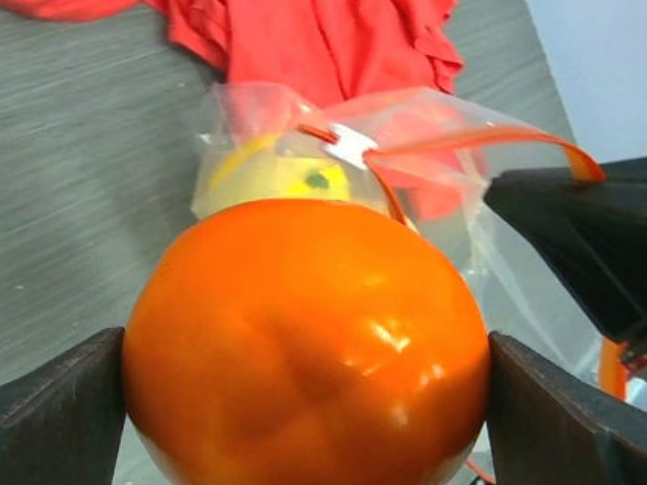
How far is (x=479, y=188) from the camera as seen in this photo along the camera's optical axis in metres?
0.28

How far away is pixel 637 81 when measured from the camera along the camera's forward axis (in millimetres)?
660

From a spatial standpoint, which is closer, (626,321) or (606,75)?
(626,321)

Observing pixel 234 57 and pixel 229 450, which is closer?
pixel 229 450

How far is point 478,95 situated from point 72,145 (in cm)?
38.5

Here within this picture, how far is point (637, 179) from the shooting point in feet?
0.71

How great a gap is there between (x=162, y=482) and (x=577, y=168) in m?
0.28

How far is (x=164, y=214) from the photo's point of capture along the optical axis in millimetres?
369

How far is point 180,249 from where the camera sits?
0.417 ft

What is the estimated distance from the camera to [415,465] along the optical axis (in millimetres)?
112

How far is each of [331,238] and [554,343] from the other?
1.767 ft

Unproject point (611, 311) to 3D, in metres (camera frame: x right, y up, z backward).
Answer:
(0.112, -0.027, -0.234)

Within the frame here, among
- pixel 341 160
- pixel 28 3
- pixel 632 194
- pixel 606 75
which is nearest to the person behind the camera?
pixel 632 194

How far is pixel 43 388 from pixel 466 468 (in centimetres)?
46.0

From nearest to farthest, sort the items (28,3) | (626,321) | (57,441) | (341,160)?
1. (57,441)
2. (626,321)
3. (341,160)
4. (28,3)

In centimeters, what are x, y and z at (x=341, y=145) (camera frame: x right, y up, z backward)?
(0.8, 4.5, -28.4)

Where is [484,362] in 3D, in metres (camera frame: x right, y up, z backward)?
(0.034, -0.025, -0.126)

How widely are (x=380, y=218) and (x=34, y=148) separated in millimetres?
266

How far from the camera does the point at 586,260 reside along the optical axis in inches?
9.12

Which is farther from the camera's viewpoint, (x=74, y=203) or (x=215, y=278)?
(x=74, y=203)

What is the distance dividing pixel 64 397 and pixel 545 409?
8.4 centimetres

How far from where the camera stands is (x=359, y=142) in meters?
0.28

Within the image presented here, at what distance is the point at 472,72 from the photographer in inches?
22.78
